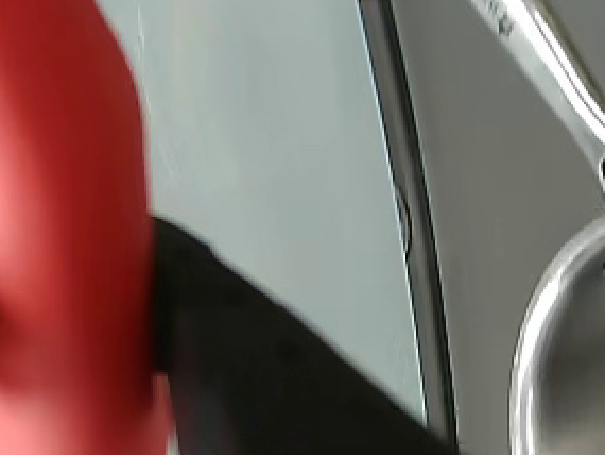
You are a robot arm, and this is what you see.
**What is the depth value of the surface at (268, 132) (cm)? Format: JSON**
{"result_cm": 55.7}

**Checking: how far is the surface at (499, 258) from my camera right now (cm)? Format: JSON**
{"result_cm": 51.0}

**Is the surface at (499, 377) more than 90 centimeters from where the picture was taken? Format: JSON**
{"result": false}

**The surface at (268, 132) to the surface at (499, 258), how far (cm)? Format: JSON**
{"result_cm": 15.9}

